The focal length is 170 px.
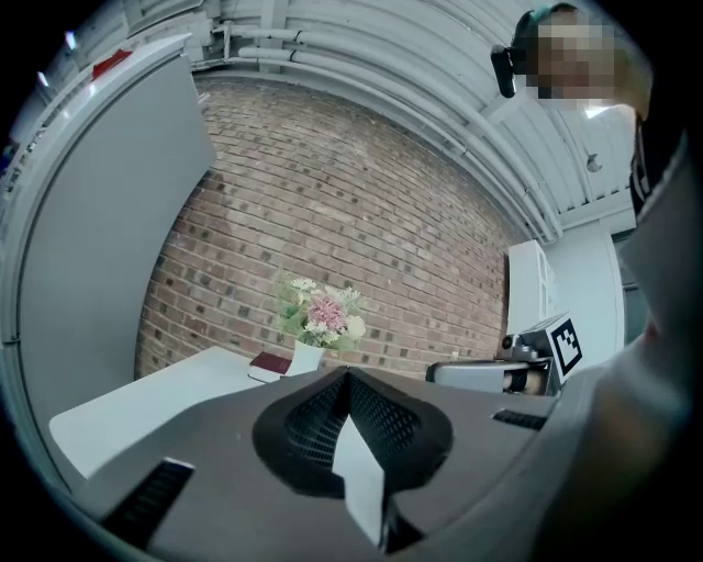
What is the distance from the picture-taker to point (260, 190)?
65.6 cm

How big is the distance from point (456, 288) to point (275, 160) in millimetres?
1249

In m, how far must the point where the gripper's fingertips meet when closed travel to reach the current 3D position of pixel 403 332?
0.737

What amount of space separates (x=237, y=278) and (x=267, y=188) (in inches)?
17.02

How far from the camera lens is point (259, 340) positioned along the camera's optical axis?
1.898ft

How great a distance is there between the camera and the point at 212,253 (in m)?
0.563

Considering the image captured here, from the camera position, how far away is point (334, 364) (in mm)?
652

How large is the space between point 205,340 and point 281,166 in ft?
2.835

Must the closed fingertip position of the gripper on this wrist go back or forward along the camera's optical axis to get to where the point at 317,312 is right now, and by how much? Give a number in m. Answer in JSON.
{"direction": "forward", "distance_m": 0.128}

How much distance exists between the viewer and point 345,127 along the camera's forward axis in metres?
0.861

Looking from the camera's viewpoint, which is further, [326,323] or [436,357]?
[436,357]

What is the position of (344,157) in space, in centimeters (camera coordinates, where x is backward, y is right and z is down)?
(-81.5, -4.0, -69.0)

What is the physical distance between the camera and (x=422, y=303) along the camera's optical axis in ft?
2.714

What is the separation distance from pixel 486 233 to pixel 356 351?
1393mm

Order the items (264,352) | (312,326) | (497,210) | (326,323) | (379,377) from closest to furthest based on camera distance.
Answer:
(379,377) → (312,326) → (326,323) → (264,352) → (497,210)

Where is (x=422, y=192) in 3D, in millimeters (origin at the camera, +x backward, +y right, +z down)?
(-956, 460, -562)

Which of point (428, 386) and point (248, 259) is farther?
point (248, 259)

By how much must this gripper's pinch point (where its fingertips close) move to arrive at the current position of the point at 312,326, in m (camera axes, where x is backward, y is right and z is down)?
(-0.107, -0.061, 0.011)

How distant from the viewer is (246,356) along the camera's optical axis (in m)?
0.552

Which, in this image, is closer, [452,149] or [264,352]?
[264,352]

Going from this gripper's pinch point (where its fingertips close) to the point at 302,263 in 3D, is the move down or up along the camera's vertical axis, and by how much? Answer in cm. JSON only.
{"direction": "up", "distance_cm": 11.6}

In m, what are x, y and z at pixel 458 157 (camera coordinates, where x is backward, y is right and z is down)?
(-1.234, 1.047, -1.191)

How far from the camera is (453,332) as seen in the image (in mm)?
875

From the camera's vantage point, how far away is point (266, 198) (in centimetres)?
66.0

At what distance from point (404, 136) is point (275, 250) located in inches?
50.95

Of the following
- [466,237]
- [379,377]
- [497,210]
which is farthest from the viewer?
[497,210]

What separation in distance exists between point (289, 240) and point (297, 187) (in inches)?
11.03
